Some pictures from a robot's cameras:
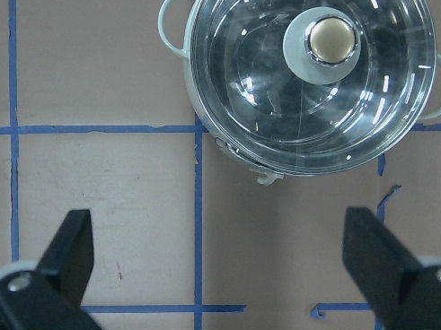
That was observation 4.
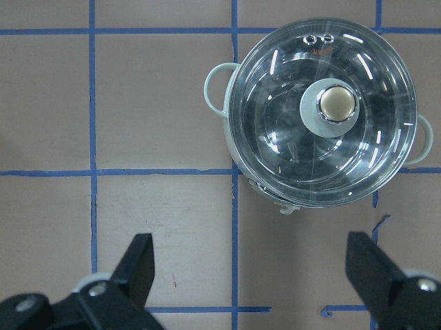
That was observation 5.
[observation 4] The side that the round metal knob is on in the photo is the right.
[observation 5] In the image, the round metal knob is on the right.
